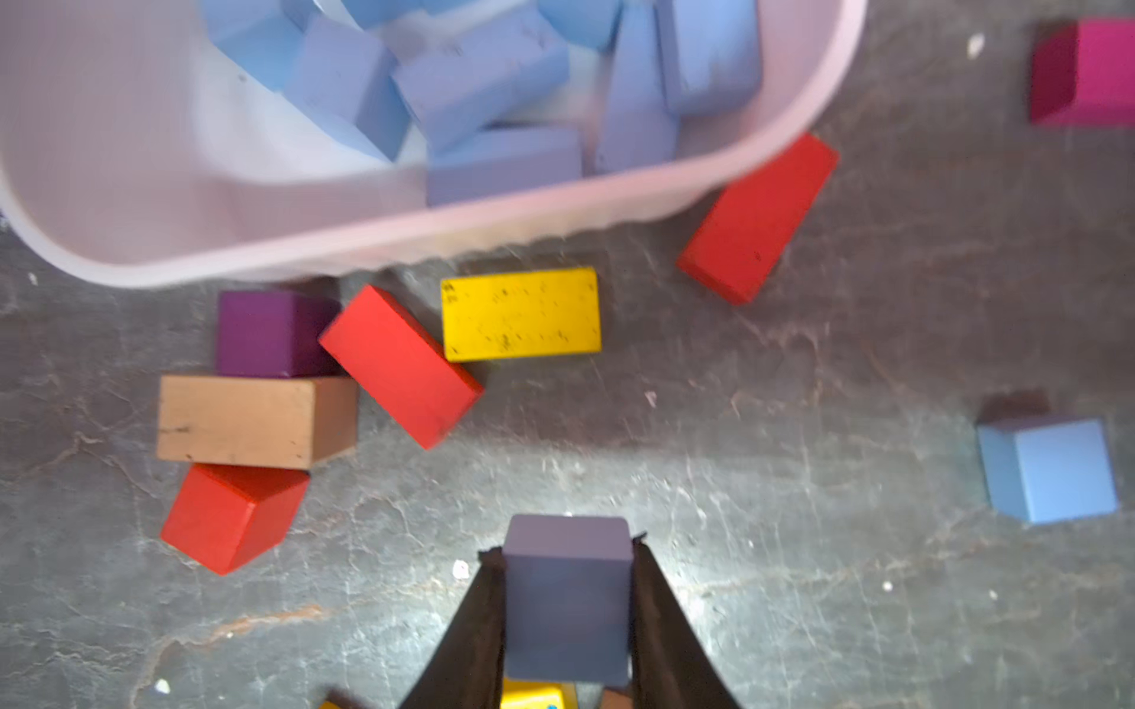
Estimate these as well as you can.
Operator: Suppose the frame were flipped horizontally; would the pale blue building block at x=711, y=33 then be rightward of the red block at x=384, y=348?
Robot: no
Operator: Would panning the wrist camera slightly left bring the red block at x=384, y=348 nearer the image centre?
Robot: yes
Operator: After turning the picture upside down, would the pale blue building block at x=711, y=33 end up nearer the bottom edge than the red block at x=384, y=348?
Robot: yes
